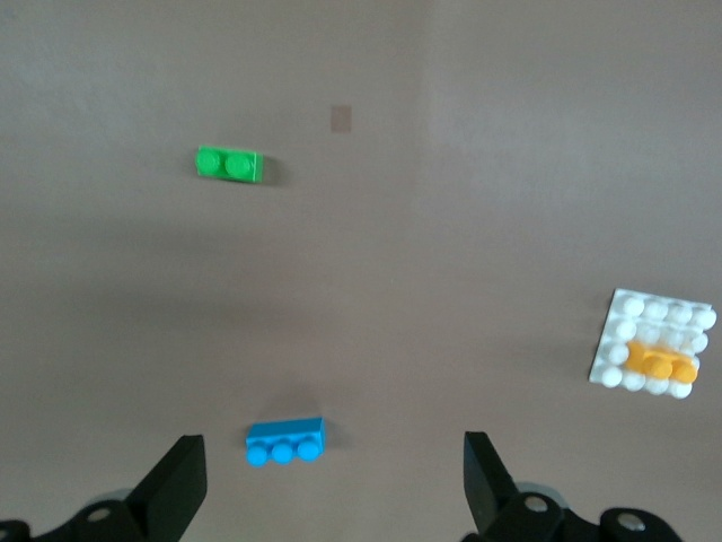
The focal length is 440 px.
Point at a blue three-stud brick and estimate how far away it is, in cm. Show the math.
Location: (284, 439)
Opposite edges: (246, 446), (325, 438)
Size in pixels = √((325 - 246)² + (446 - 438)²) = 79 px
Physical size ≈ 9.7 cm
Distance = focal length · physical size / size in pixels = 440 · 9.7 / 79 = 54.0 cm
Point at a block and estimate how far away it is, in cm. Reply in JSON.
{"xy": [661, 364], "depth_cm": 53.1}
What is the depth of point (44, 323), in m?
0.55
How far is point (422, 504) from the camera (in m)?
0.61
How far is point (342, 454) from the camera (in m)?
0.60
